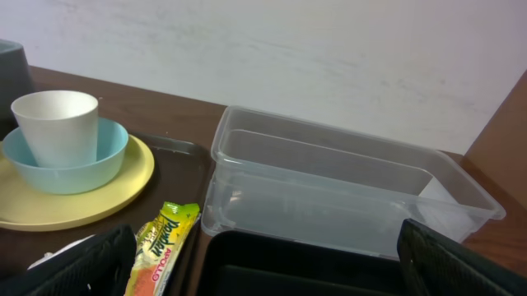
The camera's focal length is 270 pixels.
1. After the wrist spins the camera 360 degrees about its viewing axis, where does the yellow plate located at (x=35, y=210) appear, right or left?
left
2. Suppose you trimmed away the right half of the picture. Would most of the brown serving tray located at (x=176, y=185) remain?
yes
3. Of the two upright gridlines in a rule-of-thirds overlay, which one, left or right, is closer to the brown serving tray located at (x=176, y=185)?
left
